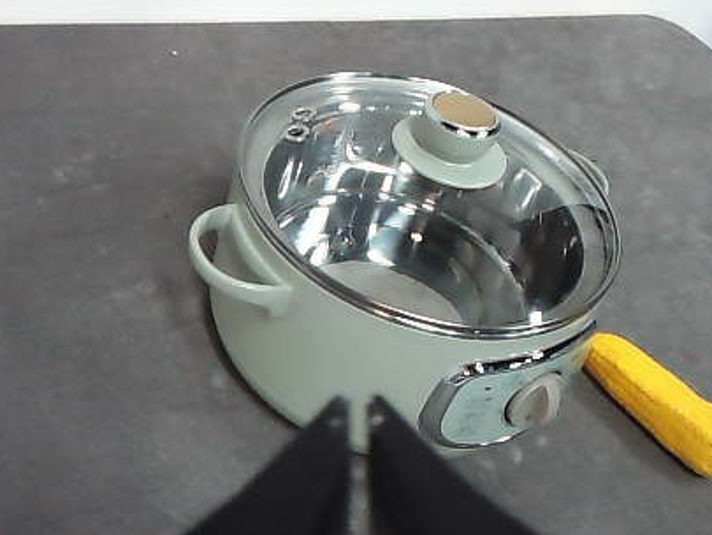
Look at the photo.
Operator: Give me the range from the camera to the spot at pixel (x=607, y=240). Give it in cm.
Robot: 50.2 cm
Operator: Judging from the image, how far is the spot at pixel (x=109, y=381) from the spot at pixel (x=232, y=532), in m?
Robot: 0.434 m
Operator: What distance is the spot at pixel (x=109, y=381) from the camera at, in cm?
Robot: 49.6 cm
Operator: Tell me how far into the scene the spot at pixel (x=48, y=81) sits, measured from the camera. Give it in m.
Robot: 0.701 m
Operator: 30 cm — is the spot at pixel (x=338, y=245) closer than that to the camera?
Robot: no
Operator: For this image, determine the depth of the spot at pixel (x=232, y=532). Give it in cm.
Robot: 8.7 cm
